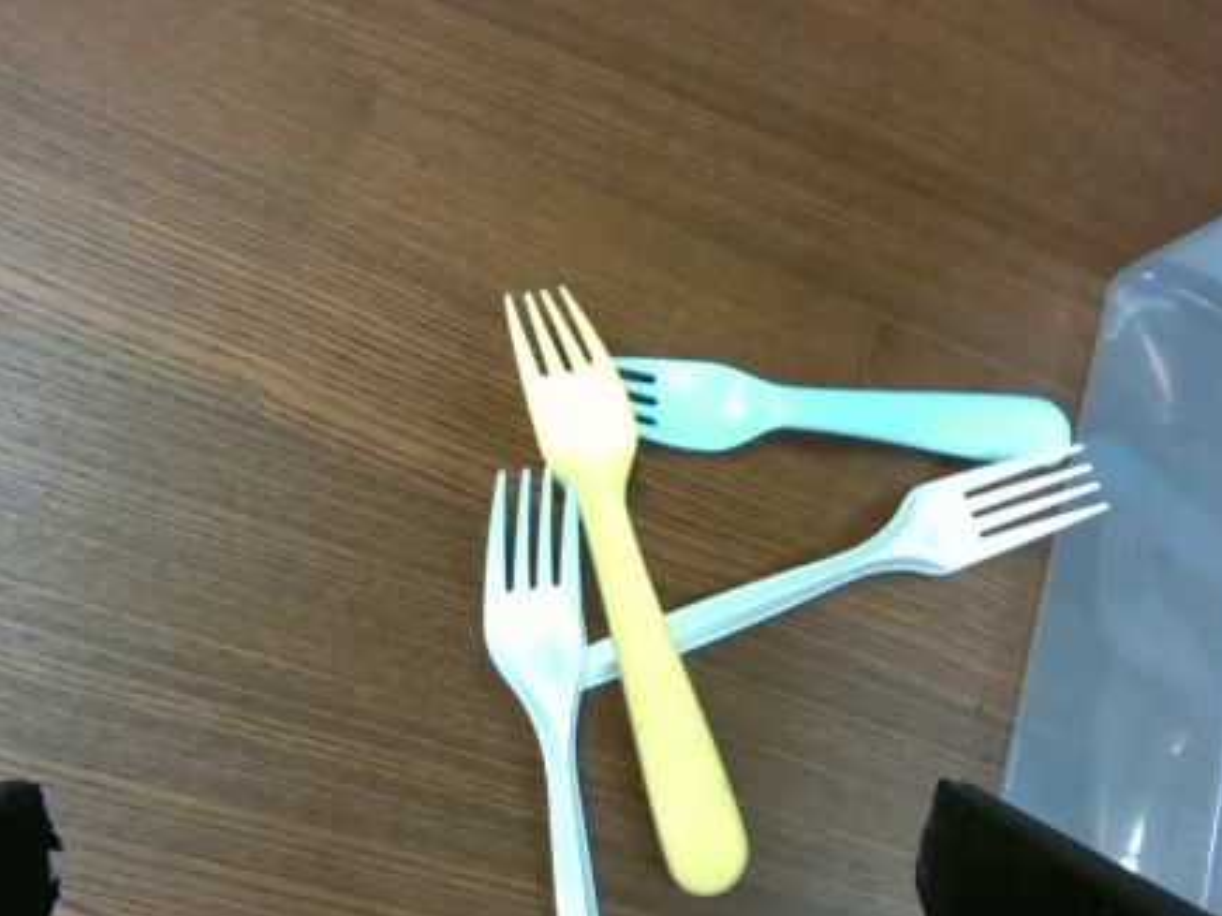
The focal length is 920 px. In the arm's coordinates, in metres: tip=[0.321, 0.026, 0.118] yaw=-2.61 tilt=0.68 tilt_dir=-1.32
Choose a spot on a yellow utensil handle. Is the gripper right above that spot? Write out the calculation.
Yellow utensil handle: pixel (698, 821)
Where the gripper would land: (368, 745)
Gap right in the image ≈ 0.082 m
Gap up in the image ≈ -0.019 m
Image right, in the arm's axes = (cos(yaw), sin(yaw)) = (cos(-2.61), sin(-2.61)) = (-0.862, -0.507)
Image up, in the arm's axes = (-sin(yaw), cos(yaw)) = (0.507, -0.862)
Move = gap right × image right + gap up × image up = 0.082 × (-0.862, -0.507) + (-0.019) × (0.507, -0.862) = (-0.080, -0.025) m
Goal = tip + move = (0.321, 0.026) + (-0.080, -0.025) = (0.241, 0.001) m
Distance to move = √((-0.080)² + (-0.025)²) = 0.084 m
Lined up (within 0.02 m)? 0.084 ≥ 0.02, so no
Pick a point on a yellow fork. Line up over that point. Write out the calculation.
Yellow fork: pixel (585, 428)
Where the gripper would land: (368, 745)
Gap right in the image ≈ 0.051 m
Gap up in the image ≈ 0.078 m
Image right, in the arm's axes = (cos(yaw), sin(yaw)) = (cos(-2.61), sin(-2.61)) = (-0.862, -0.507)
Image up, in the arm's axes = (-sin(yaw), cos(yaw)) = (0.507, -0.862)
Move = gap right × image right + gap up × image up = 0.051 × (-0.862, -0.507) + 0.078 × (0.507, -0.862) = (-0.004, -0.093) m
Goal = tip + move = (0.321, 0.026) + (-0.004, -0.093) = (0.317, -0.067) m
Distance to move = √((-0.004)² + (-0.093)²) = 0.093 m
Lined up to begin with (within 0.02 m)? 0.093 ≥ 0.02, so no
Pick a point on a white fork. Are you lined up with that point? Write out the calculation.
White fork: pixel (959, 518)
Where the gripper would land: (368, 745)
Gap right in the image ≈ 0.168 m
Gap up in the image ≈ 0.063 m
Image right, in the arm's axes = (cos(yaw), sin(yaw)) = (cos(-2.61), sin(-2.61)) = (-0.862, -0.507)
Image up, in the arm's axes = (-sin(yaw), cos(yaw)) = (0.507, -0.862)
Move = gap right × image right + gap up × image up = 0.168 × (-0.862, -0.507) + 0.063 × (0.507, -0.862) = (-0.113, -0.139) m
Goal = tip + move = (0.321, 0.026) + (-0.113, -0.139) = (0.208, -0.113) m
Distance to move = √((-0.113)² + (-0.139)²) = 0.179 m
Lined up (within 0.02 m)? 0.179 ≥ 0.02, so no
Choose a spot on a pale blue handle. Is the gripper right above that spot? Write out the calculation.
Pale blue handle: pixel (984, 428)
Where the gripper would land: (368, 745)
Gap right in the image ≈ 0.178 m
Gap up in the image ≈ 0.089 m
Image right, in the arm's axes = (cos(yaw), sin(yaw)) = (cos(-2.61), sin(-2.61)) = (-0.862, -0.507)
Image up, in the arm's axes = (-sin(yaw), cos(yaw)) = (0.507, -0.862)
Move = gap right × image right + gap up × image up = 0.178 × (-0.862, -0.507) + 0.089 × (0.507, -0.862) = (-0.108, -0.167) m
Goal = tip + move = (0.321, 0.026) + (-0.108, -0.167) = (0.213, -0.141) m
Distance to move = √((-0.108)² + (-0.167)²) = 0.199 m
Lined up (within 0.02 m)? 0.199 ≥ 0.02, so no
